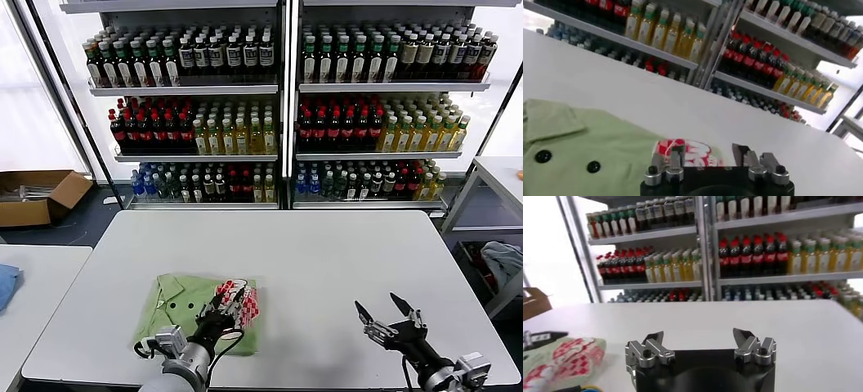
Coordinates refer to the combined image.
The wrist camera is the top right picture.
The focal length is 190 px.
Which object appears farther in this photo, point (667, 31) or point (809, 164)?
point (667, 31)

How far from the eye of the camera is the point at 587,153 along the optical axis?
0.275 meters

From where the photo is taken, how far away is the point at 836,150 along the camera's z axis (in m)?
0.629

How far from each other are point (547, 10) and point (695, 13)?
2.689 feet

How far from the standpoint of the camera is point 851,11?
1313mm

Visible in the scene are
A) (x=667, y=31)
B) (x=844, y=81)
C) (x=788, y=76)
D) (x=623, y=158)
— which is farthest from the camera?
(x=844, y=81)

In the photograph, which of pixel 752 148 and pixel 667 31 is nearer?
pixel 752 148

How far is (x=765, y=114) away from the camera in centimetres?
65.8

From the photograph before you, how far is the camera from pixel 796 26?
3.681 feet

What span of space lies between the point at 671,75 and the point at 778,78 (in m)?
0.697

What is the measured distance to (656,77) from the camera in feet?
1.898

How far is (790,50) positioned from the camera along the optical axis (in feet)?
4.823

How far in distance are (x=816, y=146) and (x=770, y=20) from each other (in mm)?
776

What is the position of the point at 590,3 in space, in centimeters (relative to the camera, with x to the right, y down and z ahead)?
(-50.3, -46.1, 96.2)

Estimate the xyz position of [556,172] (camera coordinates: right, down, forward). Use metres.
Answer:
(-0.166, 0.090, 0.236)

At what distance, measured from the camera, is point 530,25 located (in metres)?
1.463

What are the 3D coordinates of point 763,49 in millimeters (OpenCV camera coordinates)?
(429, -295, 1149)

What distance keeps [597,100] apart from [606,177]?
7.24 inches

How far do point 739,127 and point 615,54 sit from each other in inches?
37.71

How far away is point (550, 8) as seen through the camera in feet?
3.130

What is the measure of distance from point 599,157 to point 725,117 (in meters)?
0.337

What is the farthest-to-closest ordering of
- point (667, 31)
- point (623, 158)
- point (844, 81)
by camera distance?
point (844, 81) > point (667, 31) > point (623, 158)

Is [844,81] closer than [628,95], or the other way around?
[628,95]
